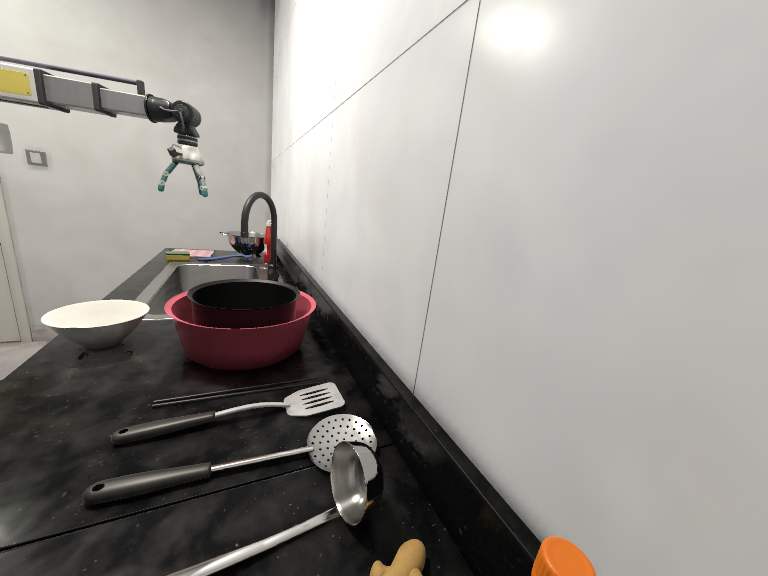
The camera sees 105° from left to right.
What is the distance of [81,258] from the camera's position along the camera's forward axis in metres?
1.998

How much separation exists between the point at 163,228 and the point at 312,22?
1810mm

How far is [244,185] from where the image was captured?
2.282m

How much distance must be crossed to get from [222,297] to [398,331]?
0.504 m

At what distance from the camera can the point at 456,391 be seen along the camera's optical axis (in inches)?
14.31

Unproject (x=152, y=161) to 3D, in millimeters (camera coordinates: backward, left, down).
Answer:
(-2012, 1574, -860)

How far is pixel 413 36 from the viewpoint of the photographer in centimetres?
44.8

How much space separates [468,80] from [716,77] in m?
0.232

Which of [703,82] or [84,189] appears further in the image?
[84,189]

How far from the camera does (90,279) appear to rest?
205.0 centimetres

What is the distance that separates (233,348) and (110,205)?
2.197m

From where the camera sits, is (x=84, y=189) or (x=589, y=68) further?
(x=84, y=189)

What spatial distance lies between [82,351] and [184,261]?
2.959ft

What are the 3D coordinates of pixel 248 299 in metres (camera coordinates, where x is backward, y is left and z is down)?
(-0.790, 0.362, 0.031)

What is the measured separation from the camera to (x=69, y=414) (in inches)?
17.63

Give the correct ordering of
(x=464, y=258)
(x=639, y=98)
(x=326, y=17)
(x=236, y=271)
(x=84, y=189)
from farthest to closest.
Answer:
(x=84, y=189), (x=236, y=271), (x=326, y=17), (x=464, y=258), (x=639, y=98)

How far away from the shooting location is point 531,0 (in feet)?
0.881

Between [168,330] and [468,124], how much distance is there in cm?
80.4

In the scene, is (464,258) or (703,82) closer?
(703,82)

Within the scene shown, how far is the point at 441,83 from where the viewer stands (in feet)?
1.270

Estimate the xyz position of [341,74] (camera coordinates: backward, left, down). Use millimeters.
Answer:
(-756, 109, -546)

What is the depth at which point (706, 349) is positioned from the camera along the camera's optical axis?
0.555 feet

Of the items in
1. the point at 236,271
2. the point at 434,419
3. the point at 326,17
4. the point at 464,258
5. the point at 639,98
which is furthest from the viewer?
the point at 236,271
